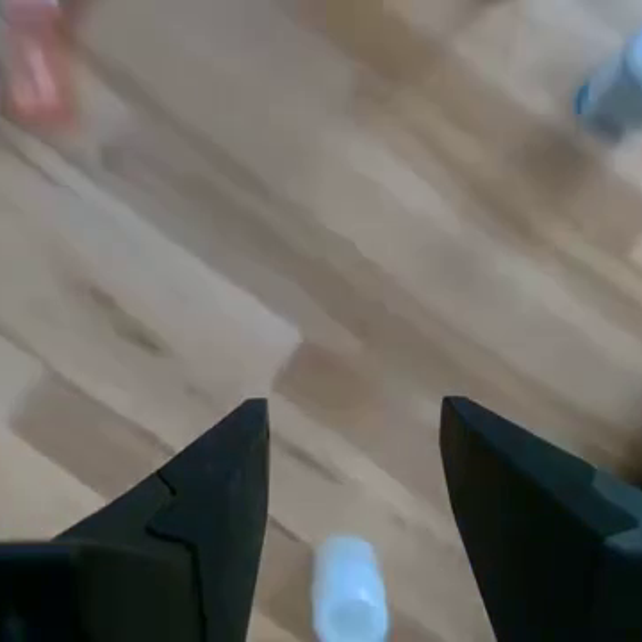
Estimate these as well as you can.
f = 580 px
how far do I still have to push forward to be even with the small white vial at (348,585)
approximately 9.3 centimetres
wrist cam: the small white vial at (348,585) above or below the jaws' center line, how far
down 13.4 centimetres
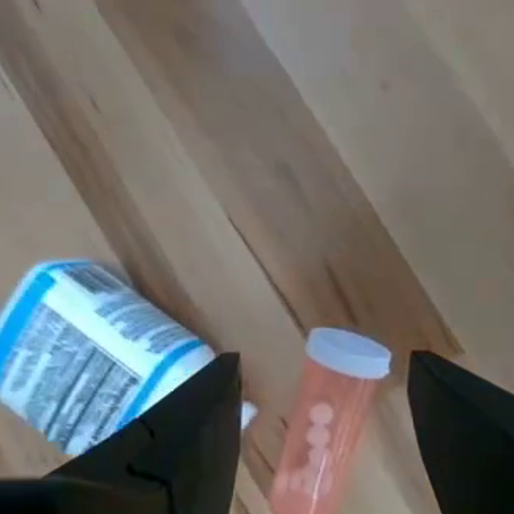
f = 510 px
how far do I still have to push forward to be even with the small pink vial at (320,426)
approximately 4.6 centimetres
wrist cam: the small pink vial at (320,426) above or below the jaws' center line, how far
down 4.7 centimetres
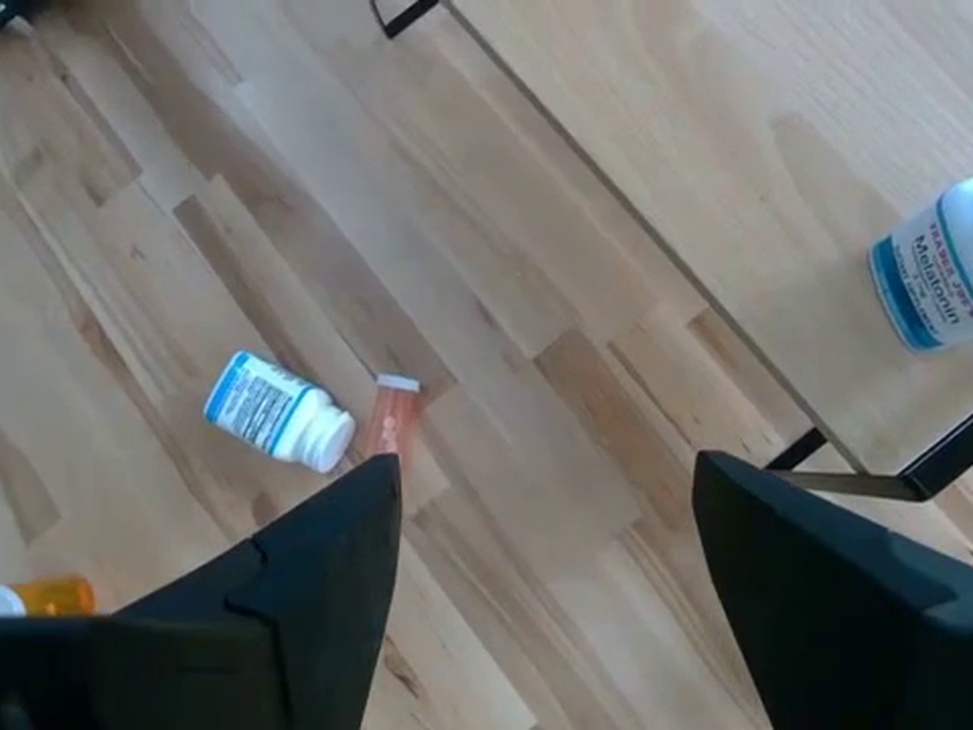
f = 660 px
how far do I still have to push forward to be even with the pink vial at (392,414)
approximately 28.8 centimetres
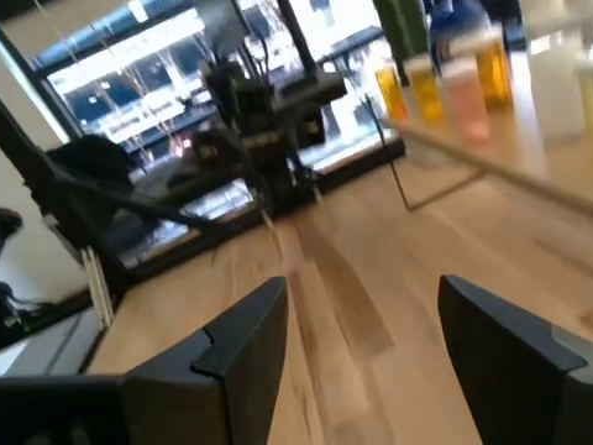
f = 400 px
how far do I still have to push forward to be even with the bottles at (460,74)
approximately 22.4 centimetres
